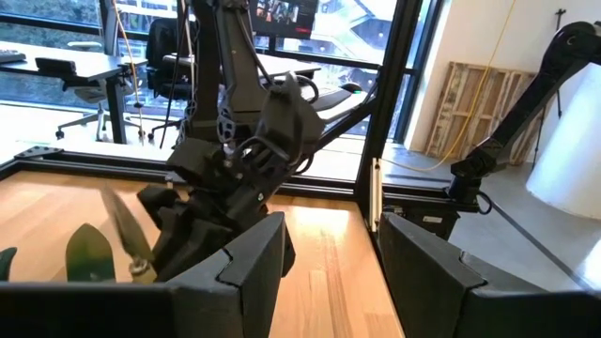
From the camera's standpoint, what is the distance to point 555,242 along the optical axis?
2338 mm

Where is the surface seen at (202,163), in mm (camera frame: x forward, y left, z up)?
(275, 92, 8)

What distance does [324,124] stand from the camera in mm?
321

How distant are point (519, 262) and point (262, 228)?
8.344ft

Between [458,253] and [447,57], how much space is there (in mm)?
3690

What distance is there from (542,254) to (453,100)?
6.115ft

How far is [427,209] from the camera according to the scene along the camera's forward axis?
70.5 centimetres

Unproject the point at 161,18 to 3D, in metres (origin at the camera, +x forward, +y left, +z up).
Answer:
(2.844, 1.343, 1.453)

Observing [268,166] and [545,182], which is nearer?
[268,166]

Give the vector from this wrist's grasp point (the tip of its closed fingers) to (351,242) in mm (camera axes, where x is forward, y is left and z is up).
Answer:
(457, -80, -112)

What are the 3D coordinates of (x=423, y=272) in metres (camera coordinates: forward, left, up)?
(0.073, -0.029, -0.024)

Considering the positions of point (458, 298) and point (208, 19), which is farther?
point (208, 19)

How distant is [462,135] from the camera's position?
11.616ft

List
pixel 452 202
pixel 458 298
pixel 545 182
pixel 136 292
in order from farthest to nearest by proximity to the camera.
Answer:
pixel 545 182 → pixel 452 202 → pixel 458 298 → pixel 136 292

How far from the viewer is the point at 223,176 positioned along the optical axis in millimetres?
289

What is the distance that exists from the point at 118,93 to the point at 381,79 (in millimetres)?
2143

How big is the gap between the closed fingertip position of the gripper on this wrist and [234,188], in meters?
0.205

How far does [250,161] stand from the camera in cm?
30.2

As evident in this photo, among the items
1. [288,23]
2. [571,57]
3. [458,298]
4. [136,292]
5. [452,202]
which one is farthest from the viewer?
[288,23]

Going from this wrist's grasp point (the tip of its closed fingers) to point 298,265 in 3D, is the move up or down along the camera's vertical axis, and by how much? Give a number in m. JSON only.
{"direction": "down", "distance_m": 0.132}

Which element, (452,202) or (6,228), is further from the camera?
(452,202)

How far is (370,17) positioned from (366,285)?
127.79 inches

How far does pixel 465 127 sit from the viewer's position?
11.498ft

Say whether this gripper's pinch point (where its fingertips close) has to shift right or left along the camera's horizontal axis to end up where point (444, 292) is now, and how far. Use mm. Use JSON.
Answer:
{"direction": "right", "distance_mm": 20}

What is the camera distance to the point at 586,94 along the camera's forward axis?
2.628m

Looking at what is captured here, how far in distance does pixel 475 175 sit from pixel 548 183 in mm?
2969

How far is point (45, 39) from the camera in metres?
3.026
